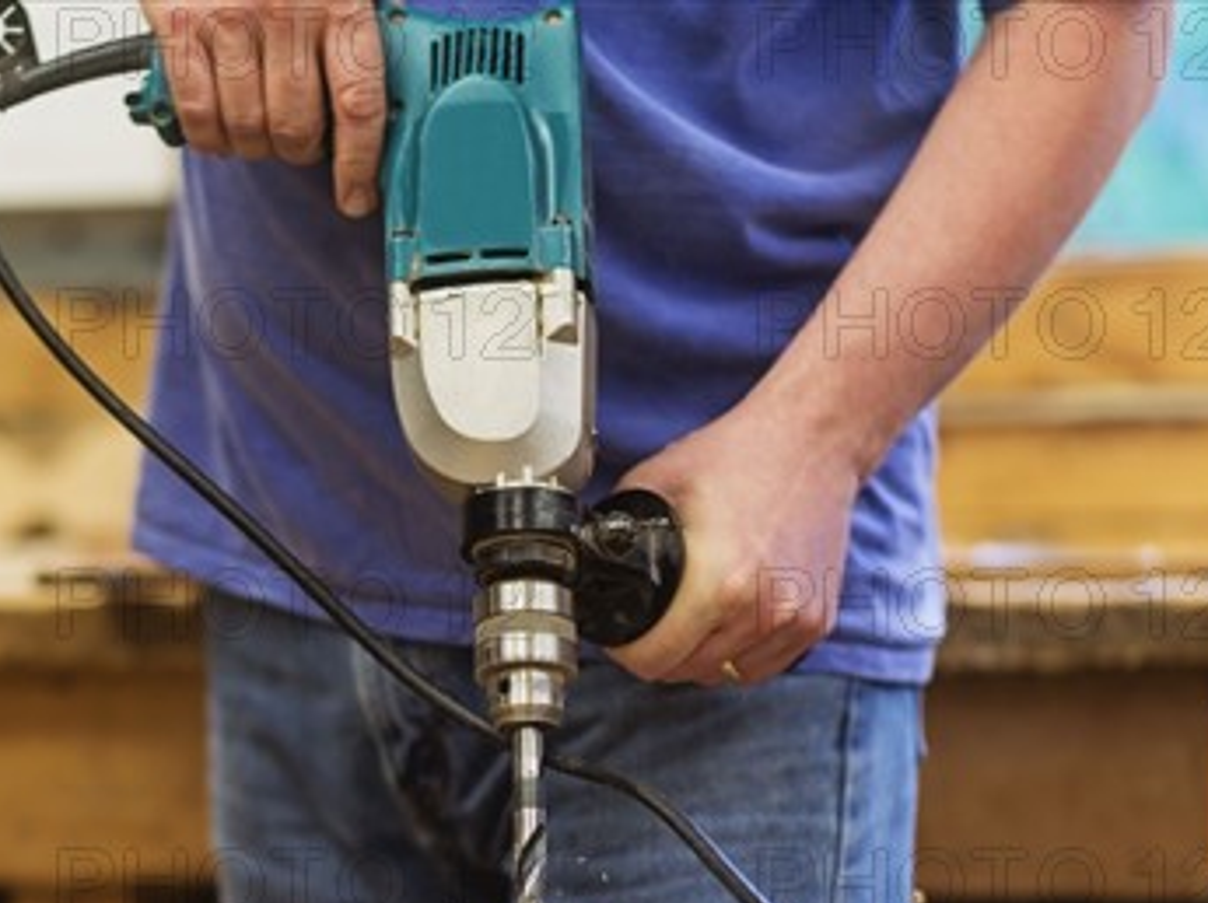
[request] Not the pixel distance, the real one: how far is the blue jeans at (621, 887) from the drill bit at (530, 855)? Reply in plain English.
[reply] From the blue jeans at (621, 887) to the drill bit at (530, 855) it is 0.20 meters.
[request] please estimate depth for the drill bit
Reply in plain English.
[reply] Measured from the camera, the drill bit is 2.30 meters away.
